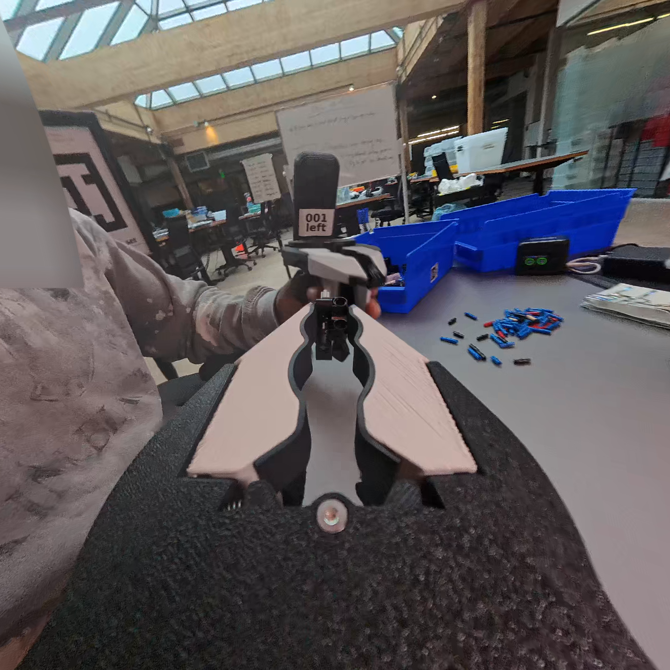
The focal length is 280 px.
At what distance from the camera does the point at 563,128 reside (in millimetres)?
4624

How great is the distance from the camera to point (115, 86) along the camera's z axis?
4.08 meters

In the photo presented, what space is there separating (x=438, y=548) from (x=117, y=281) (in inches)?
16.96

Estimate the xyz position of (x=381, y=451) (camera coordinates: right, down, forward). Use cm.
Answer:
(1.1, 2.8, 6.8)

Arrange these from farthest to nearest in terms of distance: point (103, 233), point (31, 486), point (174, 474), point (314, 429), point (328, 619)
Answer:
point (103, 233) > point (314, 429) > point (31, 486) > point (174, 474) > point (328, 619)

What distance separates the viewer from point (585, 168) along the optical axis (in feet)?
14.76

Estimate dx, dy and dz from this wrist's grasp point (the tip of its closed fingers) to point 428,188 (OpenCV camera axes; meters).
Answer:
(1.627, -2.543, 4.746)

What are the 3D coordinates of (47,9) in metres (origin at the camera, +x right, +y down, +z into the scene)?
(-3.729, -4.228, 3.648)

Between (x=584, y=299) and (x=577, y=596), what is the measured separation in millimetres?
466

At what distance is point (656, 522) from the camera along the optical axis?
0.17 metres

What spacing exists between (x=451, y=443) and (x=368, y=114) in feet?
8.74

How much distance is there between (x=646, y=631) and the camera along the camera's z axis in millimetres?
131

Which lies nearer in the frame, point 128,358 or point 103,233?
point 128,358

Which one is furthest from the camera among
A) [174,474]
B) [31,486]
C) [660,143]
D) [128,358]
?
[660,143]

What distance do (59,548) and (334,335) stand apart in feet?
0.75

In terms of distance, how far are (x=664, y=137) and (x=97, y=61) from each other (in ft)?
24.86

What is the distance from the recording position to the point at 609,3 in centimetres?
368.1

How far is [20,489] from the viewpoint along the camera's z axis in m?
0.19

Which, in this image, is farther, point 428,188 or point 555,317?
point 428,188

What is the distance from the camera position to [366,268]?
0.20 meters

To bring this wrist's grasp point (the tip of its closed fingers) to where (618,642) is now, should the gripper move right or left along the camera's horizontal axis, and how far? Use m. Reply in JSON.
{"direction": "right", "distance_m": 0.041}

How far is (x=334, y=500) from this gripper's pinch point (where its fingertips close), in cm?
10.8

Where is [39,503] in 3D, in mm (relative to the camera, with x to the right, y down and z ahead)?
(-200, 114, 190)

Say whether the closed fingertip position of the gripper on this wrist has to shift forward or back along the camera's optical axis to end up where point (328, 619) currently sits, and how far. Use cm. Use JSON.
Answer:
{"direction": "back", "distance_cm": 11.2}

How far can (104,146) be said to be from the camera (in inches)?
23.62

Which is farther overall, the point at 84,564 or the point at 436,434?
the point at 436,434

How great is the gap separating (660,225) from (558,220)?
3.55 metres
